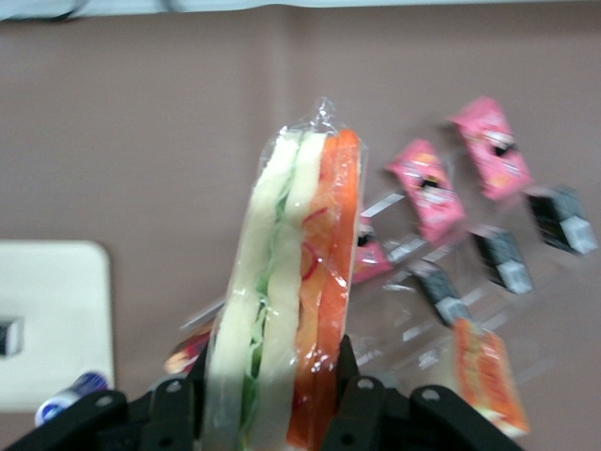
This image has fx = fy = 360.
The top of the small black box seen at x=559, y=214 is 146 mm above the work surface.
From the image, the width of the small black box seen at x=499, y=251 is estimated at 38 mm.
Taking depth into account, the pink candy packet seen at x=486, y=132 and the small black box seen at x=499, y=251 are 162 mm apart.
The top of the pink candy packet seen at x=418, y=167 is 68 mm above the work surface.
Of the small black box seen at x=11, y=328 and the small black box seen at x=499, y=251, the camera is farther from the small black box seen at x=11, y=328.
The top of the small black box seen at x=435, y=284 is 146 mm above the work surface.
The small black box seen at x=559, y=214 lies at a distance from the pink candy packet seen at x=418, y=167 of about 164 mm.
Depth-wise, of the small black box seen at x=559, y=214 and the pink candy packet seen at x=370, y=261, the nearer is the small black box.
